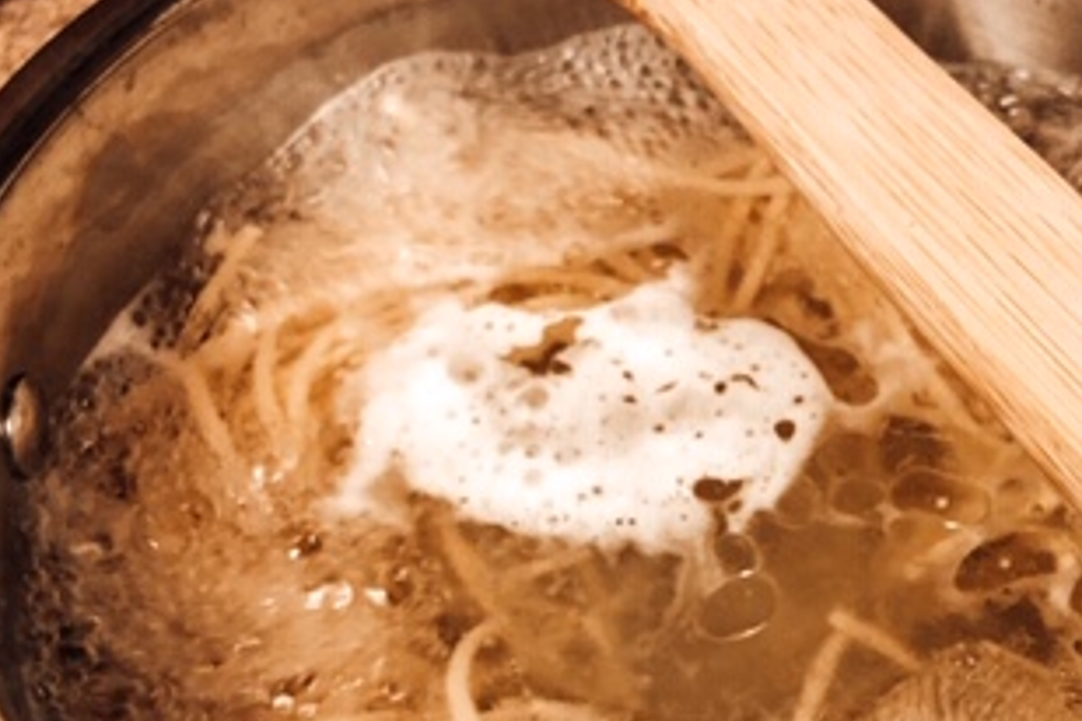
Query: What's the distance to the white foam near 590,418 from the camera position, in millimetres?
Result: Somewhere near 546 mm.
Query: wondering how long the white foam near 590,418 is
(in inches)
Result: 3.4 in, roughly.
